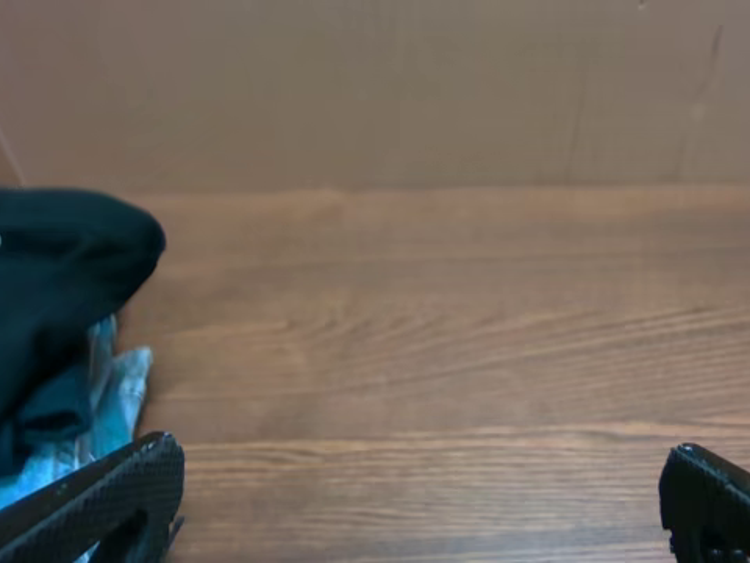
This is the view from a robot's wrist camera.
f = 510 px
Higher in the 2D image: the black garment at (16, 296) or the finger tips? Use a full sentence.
In the 2D image, the black garment at (16, 296) appears higher than the finger tips.
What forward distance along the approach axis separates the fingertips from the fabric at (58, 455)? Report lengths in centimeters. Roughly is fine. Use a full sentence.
The approach depth from the fingertips to the fabric at (58, 455) is about 11 cm.
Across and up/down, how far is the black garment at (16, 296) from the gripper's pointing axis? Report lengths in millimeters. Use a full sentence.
It's 198 mm left and 41 mm down in the gripper's frame.
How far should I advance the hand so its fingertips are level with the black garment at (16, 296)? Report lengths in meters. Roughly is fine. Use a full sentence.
Ignoring sideways offset, the black garment at (16, 296) is ahead of the fingertips along the gripper's axis by 0.14 m.
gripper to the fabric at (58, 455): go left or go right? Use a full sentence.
To bring the tool in line with the fabric at (58, 455), nudge it left.
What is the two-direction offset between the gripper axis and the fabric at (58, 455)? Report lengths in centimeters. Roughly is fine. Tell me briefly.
Move 18 cm left and 11 cm down.
